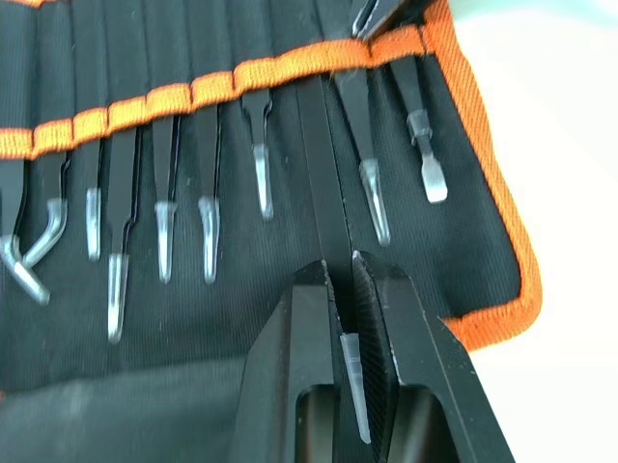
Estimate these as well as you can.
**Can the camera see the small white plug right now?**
no

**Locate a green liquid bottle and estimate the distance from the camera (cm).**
no green liquid bottle in this image

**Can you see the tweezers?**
yes

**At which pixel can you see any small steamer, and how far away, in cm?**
no small steamer in view

